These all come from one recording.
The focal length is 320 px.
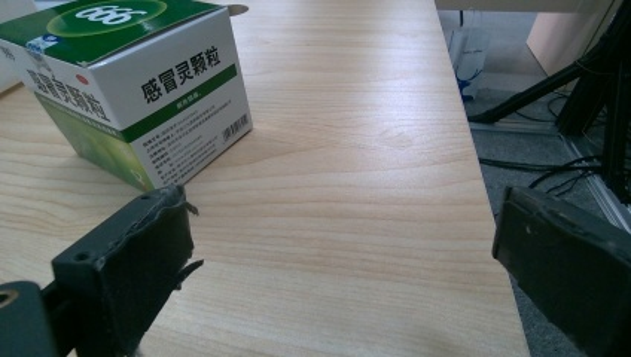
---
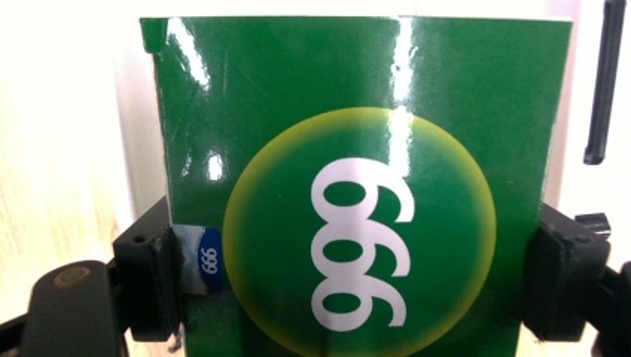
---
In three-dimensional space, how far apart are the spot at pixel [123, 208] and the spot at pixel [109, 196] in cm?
1.3 cm
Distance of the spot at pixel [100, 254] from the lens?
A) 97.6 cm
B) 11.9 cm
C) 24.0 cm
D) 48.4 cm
C
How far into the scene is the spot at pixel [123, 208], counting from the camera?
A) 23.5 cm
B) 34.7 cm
A
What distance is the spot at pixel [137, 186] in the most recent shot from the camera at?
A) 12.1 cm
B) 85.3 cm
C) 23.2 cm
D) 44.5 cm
C
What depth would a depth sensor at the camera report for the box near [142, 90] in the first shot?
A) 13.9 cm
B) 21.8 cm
A
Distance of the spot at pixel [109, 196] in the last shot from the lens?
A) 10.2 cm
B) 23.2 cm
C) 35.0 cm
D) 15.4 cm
B
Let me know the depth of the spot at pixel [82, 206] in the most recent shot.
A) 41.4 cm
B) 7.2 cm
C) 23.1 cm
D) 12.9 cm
C
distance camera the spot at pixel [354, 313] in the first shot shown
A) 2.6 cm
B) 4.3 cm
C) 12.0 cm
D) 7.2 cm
C
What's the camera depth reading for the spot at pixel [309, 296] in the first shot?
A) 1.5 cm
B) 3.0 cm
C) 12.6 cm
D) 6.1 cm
C
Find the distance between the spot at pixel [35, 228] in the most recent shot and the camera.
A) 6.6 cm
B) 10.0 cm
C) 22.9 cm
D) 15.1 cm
C
